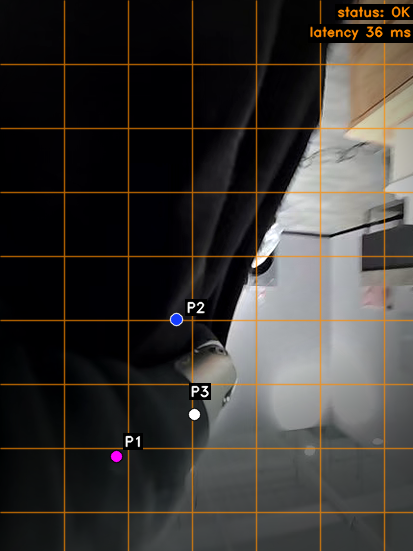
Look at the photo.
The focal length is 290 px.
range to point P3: 79 millimeters
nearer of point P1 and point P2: Point P1
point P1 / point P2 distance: 36 millimeters
